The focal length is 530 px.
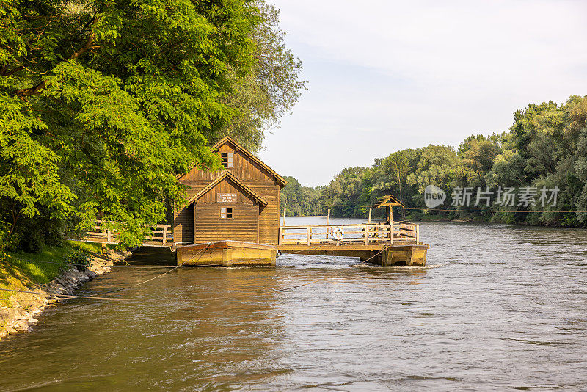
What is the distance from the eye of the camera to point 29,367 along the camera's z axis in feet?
38.7

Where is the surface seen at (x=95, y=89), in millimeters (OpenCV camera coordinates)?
(-5736, -3076, 15320)

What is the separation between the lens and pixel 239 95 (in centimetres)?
3834

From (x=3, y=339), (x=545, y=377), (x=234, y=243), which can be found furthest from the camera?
(x=234, y=243)

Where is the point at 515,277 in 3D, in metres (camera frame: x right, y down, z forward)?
(11.45, 4.22, 27.23)

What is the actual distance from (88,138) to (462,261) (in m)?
26.4

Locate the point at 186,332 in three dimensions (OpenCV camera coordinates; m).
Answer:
(-3.10, 3.95, 15.23)

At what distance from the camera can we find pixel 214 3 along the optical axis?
19.5 metres

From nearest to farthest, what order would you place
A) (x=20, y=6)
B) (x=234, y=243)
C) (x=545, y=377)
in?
(x=545, y=377)
(x=20, y=6)
(x=234, y=243)

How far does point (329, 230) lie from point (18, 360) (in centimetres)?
2492

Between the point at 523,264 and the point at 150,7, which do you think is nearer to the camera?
the point at 150,7

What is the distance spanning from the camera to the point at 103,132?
51.1 ft

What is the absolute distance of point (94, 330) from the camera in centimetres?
1535

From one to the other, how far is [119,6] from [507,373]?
50.5 ft

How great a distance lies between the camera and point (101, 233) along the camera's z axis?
36438mm

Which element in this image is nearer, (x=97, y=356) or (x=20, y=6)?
(x=97, y=356)

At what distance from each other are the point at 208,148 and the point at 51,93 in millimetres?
5995

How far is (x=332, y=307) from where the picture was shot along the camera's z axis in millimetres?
19391

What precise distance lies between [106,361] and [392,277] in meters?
18.1

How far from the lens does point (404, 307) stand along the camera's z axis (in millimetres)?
19500

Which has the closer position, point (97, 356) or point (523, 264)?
point (97, 356)

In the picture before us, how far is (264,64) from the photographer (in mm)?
46531

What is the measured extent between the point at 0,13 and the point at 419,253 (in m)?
24.7
